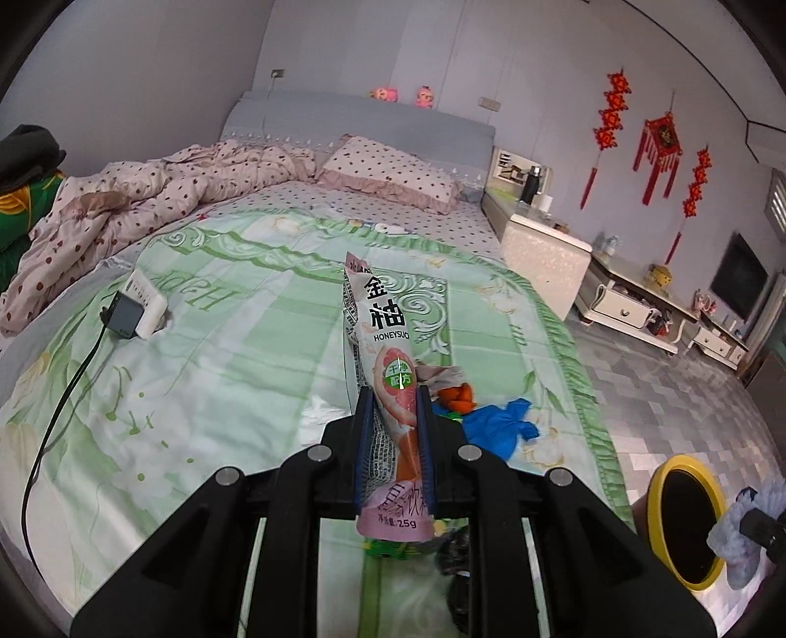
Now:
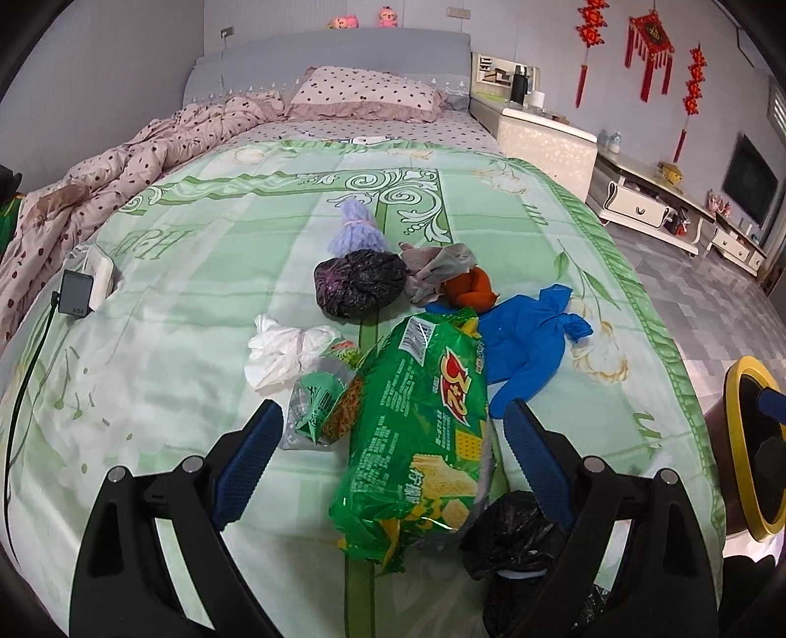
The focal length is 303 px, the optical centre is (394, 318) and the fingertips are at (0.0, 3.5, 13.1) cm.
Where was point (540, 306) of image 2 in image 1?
[505, 415]
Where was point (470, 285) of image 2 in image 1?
[458, 395]
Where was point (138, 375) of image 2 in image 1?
[197, 412]
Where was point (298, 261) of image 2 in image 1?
[334, 351]
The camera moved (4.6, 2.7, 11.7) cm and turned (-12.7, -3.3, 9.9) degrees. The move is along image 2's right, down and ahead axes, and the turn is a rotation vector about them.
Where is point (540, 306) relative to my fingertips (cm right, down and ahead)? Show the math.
Match in image 1: (505, 415)
Lens distortion: too large to triangulate
Depth ≈ 24.5 cm
Right of the camera ≈ 12.9 cm
Down from the camera ≈ -1.0 cm
From the fingertips = (right, down, depth) - fingertips = (12.9, -1.0, 24.5) - (0.0, 3.5, 13.1) = (12.9, -4.5, 11.4) cm
Between the fingers? no
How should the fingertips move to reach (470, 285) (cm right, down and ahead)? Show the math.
Match in image 1: (458, 395)
Lens distortion: too large to triangulate
Depth ≈ 26.7 cm
Right of the camera ≈ 6.9 cm
Down from the camera ≈ -3.0 cm
From the fingertips = (right, down, depth) - fingertips = (6.9, -3.0, 26.7) - (0.0, 3.5, 13.1) = (6.9, -6.5, 13.6) cm
Between the fingers? no
